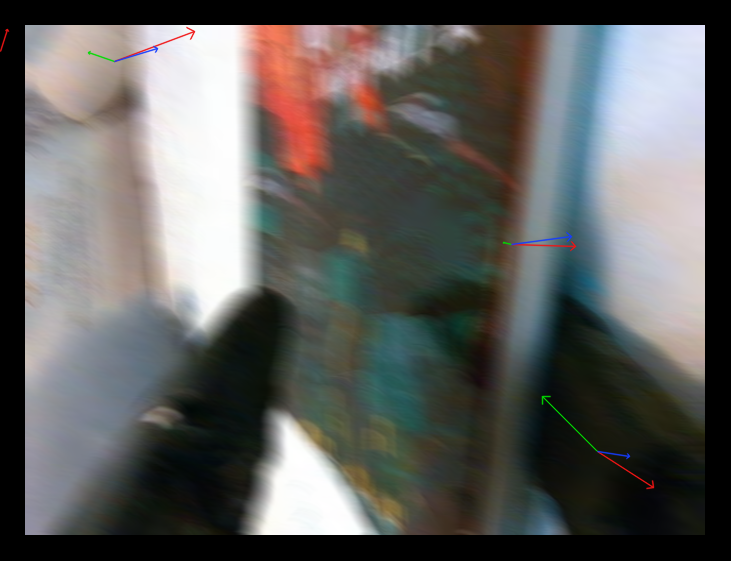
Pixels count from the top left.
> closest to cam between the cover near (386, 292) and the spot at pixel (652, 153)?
The spot at pixel (652, 153).
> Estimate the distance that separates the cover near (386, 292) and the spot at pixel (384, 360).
21 mm.
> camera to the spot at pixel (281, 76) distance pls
162 mm.
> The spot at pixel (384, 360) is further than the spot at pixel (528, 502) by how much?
36 mm.
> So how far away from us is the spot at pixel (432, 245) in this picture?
90 mm.
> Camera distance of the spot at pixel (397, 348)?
113 mm.
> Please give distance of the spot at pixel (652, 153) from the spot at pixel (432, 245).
42 mm.
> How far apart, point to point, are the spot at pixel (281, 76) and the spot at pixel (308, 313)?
92 mm.
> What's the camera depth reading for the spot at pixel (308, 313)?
168 mm.
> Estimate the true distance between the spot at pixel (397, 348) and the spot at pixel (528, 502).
46 mm.
